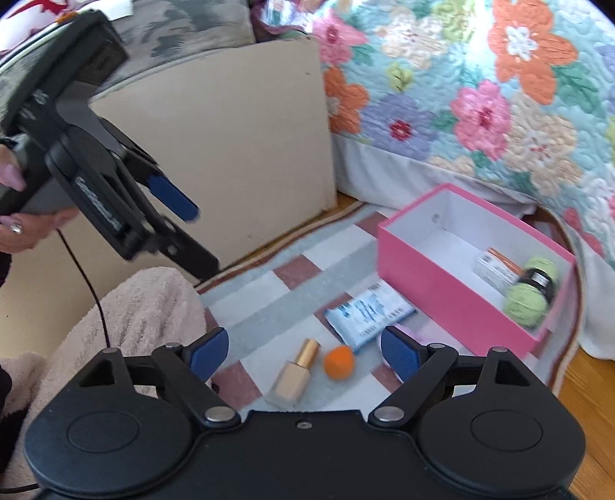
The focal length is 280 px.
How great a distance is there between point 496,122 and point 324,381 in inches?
20.08

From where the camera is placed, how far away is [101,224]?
10.6cm

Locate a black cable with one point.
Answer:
(92, 291)

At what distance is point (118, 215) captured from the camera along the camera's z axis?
109mm

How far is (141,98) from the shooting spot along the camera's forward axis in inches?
12.27

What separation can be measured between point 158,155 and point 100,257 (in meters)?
0.211

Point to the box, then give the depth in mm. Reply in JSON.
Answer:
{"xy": [441, 284], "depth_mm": 355}

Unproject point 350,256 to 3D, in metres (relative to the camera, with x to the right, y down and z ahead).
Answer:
(0.085, -0.016, 0.537)

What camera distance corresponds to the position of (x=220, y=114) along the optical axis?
0.396 metres

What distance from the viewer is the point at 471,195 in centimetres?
44.9

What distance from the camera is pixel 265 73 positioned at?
1.300 feet

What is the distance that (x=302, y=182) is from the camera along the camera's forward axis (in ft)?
1.868

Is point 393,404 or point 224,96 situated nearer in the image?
point 393,404

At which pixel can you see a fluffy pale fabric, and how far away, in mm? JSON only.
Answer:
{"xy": [134, 307], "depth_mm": 309}

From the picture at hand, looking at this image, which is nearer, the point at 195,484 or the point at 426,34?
the point at 195,484

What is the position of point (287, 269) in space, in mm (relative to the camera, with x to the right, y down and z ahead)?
(-33, 8, 533)

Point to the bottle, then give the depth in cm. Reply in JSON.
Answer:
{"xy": [298, 371], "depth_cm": 35.2}

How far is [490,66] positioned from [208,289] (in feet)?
2.188

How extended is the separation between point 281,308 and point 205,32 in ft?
1.596

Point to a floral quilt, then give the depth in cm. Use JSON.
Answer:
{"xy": [480, 96], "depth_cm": 38.9}

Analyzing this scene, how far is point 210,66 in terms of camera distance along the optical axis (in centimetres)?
34.2
